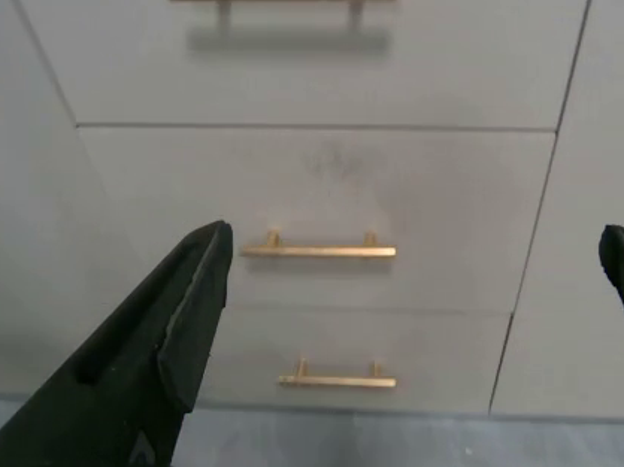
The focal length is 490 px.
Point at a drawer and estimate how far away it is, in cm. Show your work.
Location: (451, 57)
Opposite edges: (47, 55), (572, 55)
Size in the image = 572 - 47 = 525 px
Physical size ≈ 35.6 cm
Depth = focal length × physical size / size in the image = 490 × 35.6 / 525 = 33.2 cm
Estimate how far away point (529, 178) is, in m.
0.38
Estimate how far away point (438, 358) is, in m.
0.56
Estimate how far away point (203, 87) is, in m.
0.34
